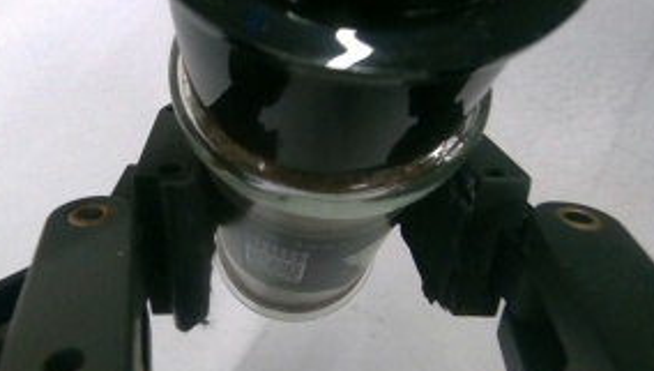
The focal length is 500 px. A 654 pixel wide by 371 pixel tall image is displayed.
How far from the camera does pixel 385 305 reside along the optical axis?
0.215 metres

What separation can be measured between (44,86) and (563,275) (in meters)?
0.245

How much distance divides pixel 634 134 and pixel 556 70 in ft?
0.171

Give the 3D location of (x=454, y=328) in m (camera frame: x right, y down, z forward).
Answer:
(0.053, 0.060, 0.215)

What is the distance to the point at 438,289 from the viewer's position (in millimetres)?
99

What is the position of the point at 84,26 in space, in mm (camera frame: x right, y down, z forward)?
(-129, -85, 253)

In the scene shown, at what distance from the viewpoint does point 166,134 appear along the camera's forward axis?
3.77 inches

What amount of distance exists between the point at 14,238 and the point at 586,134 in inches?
11.06

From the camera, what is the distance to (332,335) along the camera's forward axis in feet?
0.674

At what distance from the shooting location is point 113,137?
22.8cm

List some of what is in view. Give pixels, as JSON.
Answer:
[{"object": "small dark glass bottle", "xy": [309, 155]}]

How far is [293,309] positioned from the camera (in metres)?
0.137

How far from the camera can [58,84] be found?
0.772 feet

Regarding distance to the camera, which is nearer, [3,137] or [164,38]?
[3,137]

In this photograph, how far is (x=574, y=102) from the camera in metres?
0.283

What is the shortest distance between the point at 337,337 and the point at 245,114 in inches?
6.17

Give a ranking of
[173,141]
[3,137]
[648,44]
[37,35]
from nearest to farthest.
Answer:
[173,141] < [3,137] < [37,35] < [648,44]

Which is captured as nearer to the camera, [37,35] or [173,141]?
[173,141]
